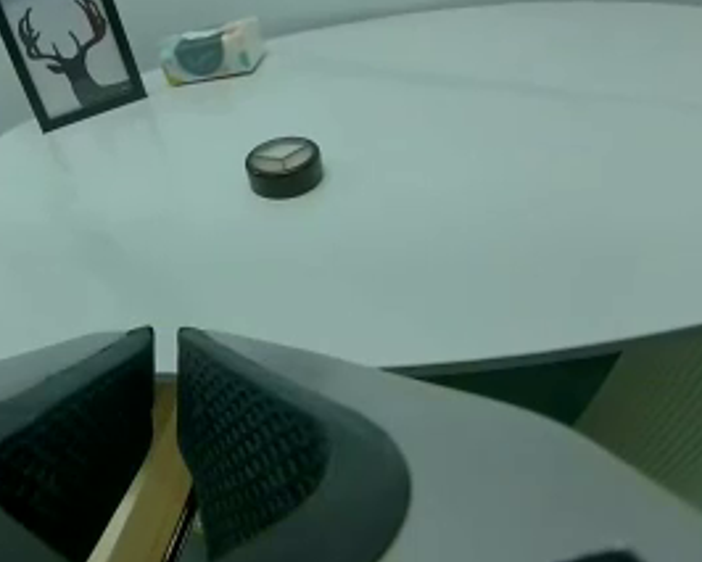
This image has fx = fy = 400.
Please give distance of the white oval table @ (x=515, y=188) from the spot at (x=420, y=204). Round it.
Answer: 0.05 m
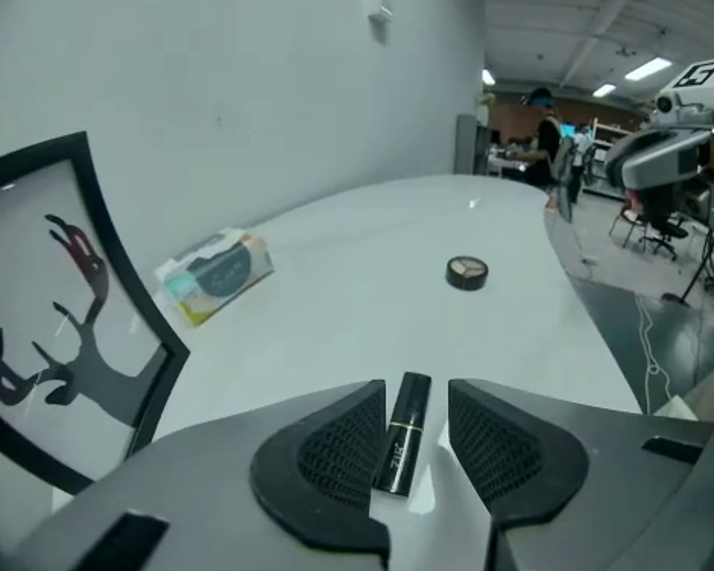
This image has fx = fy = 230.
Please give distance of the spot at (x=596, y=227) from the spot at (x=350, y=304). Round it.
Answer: 4.01 m
